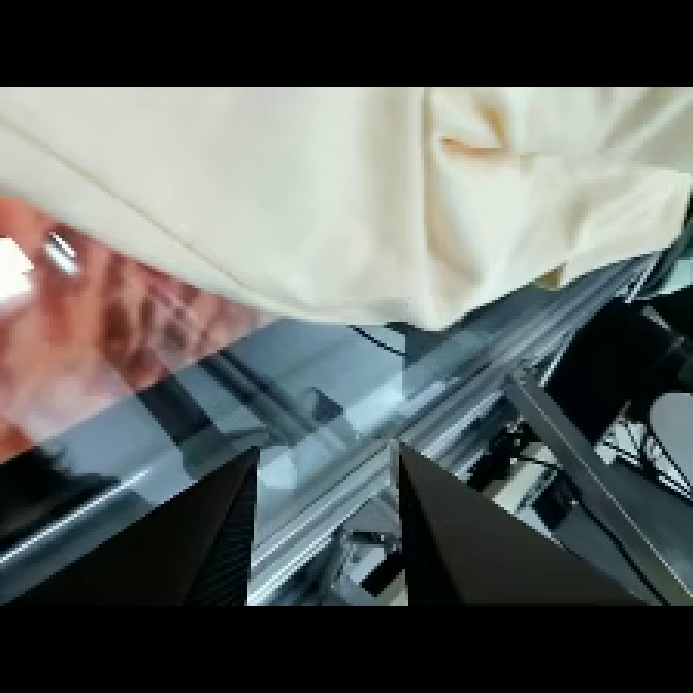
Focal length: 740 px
- depth check: the spot at (x=348, y=116) vs the spot at (x=580, y=434), which is farther
- Comparing the spot at (x=348, y=116) with the spot at (x=580, y=434), the object at greater depth is the spot at (x=580, y=434).
- distance camera the spot at (x=663, y=546)
- The image puts the spot at (x=663, y=546) at a depth of 50.5 centimetres.
- How much further away from here is the spot at (x=530, y=335) than the spot at (x=645, y=524)?
- Seen from the camera, the spot at (x=530, y=335) lies further off than the spot at (x=645, y=524) by about 10.3 centimetres.
- The spot at (x=385, y=508) — depth?
- The spot at (x=385, y=508) lies at roughly 45.3 centimetres from the camera.
